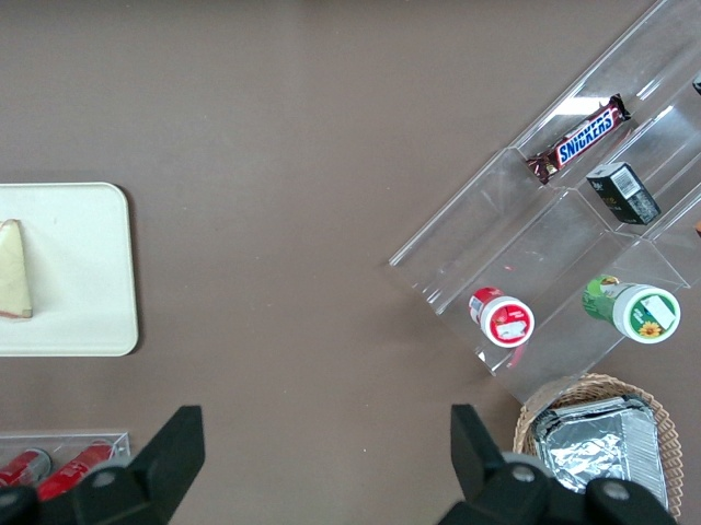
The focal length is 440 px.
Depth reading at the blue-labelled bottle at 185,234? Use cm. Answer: can't see any blue-labelled bottle
